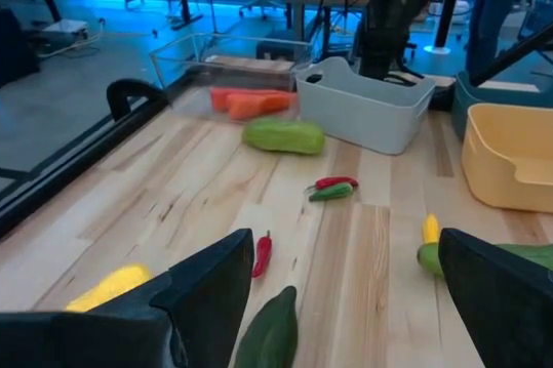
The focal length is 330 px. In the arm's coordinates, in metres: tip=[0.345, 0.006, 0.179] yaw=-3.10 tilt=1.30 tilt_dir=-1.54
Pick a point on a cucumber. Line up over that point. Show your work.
Cucumber: pixel (273, 133)
Going straight down, the gripper lands: below the image
Offset right in the image ~ -0.065 m
Offset up in the image ~ 0.349 m
Image right, in the arm's axes = (cos(yaw), sin(yaw)) = (cos(-3.10), sin(-3.10)) = (-0.999, -0.042)
Image up, in the arm's axes = (-sin(yaw), cos(yaw)) = (0.042, -0.999)
Move = offset right * image right + offset up * image up = -0.065 * (-0.999, -0.042) + 0.349 * (0.042, -0.999) = (0.080, -0.346) m
New position = tip + move = (0.345, 0.006) + (0.080, -0.346) = (0.425, -0.340) m
Distance to move = sqrt(0.080**2 + (-0.346)**2) = 0.355 m
Lined up already (within 0.02 m)? 0.355 >= 0.02, so no
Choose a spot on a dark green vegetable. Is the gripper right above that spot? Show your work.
Dark green vegetable: pixel (341, 190)
Going straight down, the gripper lands: below the image
Offset right in the image ~ 0.028 m
Offset up in the image ~ 0.254 m
Image right, in the arm's axes = (cos(yaw), sin(yaw)) = (cos(-3.10), sin(-3.10)) = (-0.999, -0.042)
Image up, in the arm's axes = (-sin(yaw), cos(yaw)) = (0.042, -0.999)
Move = offset right * image right + offset up * image up = 0.028 * (-0.999, -0.042) + 0.254 * (0.042, -0.999) = (-0.017, -0.255) m
New position = tip + move = (0.345, 0.006) + (-0.017, -0.255) = (0.328, -0.249) m
Distance to move = sqrt((-0.017)**2 + (-0.255)**2) = 0.256 m
Lined up (within 0.02 m)? 0.256 >= 0.02, so no
